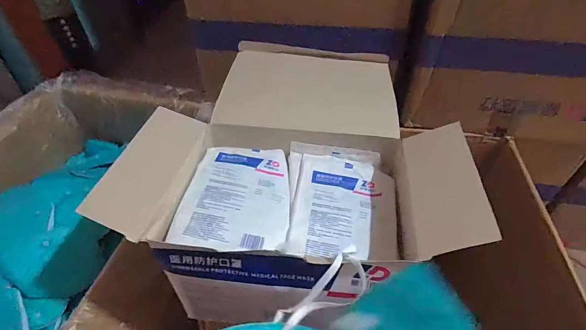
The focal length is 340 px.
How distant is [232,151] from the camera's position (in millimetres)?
473

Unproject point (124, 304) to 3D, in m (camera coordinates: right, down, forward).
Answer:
(-0.253, 0.208, 0.505)

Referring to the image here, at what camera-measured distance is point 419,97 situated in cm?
66.3

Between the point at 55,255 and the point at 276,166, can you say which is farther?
the point at 55,255

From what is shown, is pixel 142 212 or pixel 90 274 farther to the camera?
pixel 90 274

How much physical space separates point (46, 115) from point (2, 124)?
84mm

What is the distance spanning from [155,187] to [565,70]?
730 millimetres

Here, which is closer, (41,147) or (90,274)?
(90,274)

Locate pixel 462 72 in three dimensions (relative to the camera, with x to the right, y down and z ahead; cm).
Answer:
(31.0, -16.9, 61.6)

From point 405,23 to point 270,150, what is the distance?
0.361 meters

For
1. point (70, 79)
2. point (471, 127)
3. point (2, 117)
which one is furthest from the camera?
point (70, 79)

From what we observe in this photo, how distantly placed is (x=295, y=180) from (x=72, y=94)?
706 millimetres

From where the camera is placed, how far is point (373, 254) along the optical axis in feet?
1.246

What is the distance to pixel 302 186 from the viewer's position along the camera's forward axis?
440 millimetres

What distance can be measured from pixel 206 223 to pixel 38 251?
1.127 ft

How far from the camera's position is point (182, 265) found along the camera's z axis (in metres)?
0.351

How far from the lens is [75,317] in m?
0.454

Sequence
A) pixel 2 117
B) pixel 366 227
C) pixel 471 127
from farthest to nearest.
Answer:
pixel 2 117
pixel 471 127
pixel 366 227

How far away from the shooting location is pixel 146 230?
1.157ft

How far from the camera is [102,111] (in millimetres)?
842

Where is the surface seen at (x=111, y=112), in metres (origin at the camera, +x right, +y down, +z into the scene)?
(-0.454, -0.132, 0.841)

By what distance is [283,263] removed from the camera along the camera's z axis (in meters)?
0.351

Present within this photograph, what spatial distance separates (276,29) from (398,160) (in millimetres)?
424
